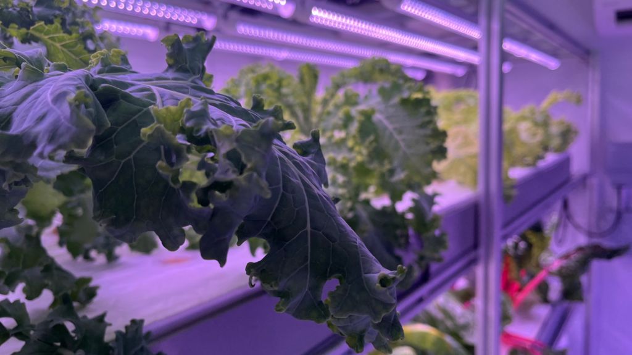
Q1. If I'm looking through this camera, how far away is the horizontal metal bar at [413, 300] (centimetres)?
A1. Approximately 98.4 centimetres.

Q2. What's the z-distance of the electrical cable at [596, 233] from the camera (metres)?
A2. 2.242 metres from the camera.

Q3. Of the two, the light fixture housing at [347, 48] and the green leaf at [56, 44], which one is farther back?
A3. The light fixture housing.

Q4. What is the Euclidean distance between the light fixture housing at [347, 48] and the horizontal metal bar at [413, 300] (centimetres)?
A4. Close to 56.8 centimetres.

